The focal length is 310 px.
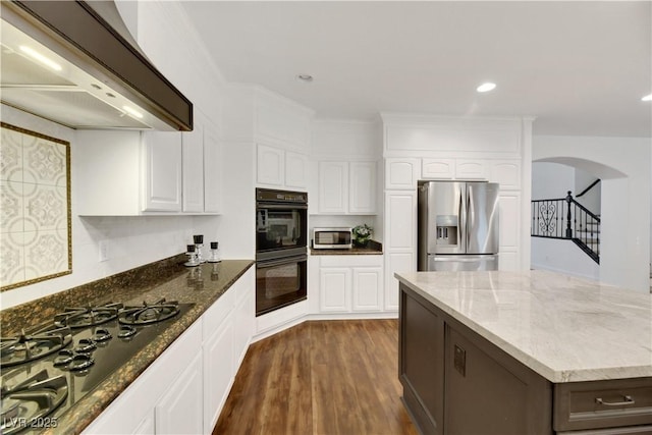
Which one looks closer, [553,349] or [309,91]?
[553,349]

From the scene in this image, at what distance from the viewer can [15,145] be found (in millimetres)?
1244

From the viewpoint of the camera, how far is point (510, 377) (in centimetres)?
111

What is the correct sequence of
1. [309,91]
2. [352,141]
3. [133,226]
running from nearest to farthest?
[133,226] → [309,91] → [352,141]

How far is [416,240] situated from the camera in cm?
397

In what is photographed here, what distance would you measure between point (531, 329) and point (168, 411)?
4.65 ft

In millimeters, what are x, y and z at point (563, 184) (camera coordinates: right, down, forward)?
(6537, -896, 8406)

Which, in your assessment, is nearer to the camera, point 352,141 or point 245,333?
point 245,333

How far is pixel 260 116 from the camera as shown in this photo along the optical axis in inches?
127

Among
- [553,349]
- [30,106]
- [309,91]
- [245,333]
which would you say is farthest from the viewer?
[309,91]

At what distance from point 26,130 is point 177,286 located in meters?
1.05

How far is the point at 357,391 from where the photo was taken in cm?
233

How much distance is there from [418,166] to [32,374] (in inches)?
153

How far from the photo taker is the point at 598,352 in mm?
1002

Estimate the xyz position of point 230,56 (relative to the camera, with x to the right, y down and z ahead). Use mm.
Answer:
(-790, -1335, 2537)

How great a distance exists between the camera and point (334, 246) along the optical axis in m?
4.15

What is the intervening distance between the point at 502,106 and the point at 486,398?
11.4 ft

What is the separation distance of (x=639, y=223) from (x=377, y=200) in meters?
4.55

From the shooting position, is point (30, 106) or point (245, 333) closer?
point (30, 106)

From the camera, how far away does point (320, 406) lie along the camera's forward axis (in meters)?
2.15

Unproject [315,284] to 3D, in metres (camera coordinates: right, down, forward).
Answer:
(-0.13, 0.84, 3.84)

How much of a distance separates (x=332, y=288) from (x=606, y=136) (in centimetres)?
515

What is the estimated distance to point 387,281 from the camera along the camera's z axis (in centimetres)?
394
